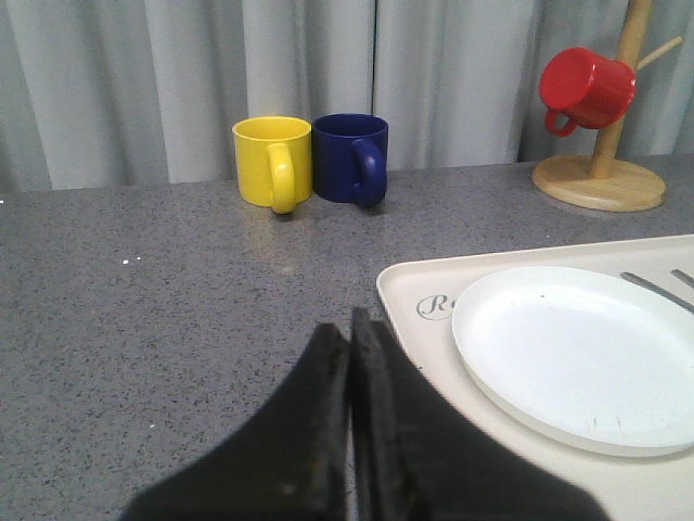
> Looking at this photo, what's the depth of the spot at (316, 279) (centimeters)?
about 47.5 centimeters
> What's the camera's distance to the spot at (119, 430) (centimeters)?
about 32.9 centimeters
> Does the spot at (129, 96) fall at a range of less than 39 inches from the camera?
yes
